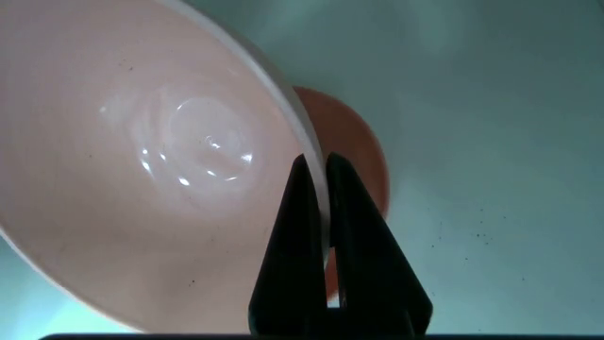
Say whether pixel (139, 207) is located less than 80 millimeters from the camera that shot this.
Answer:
no
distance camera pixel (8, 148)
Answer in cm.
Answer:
Its depth is about 13.6 centimeters.
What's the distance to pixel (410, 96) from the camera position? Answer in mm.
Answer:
Estimated at 187 millimeters.
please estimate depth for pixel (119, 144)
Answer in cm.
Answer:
Pixel (119, 144) sits about 15.7 centimeters away.
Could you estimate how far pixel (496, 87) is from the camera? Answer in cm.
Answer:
About 17.6 centimeters.
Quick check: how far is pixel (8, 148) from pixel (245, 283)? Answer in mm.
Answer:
The distance is about 124 millimeters.
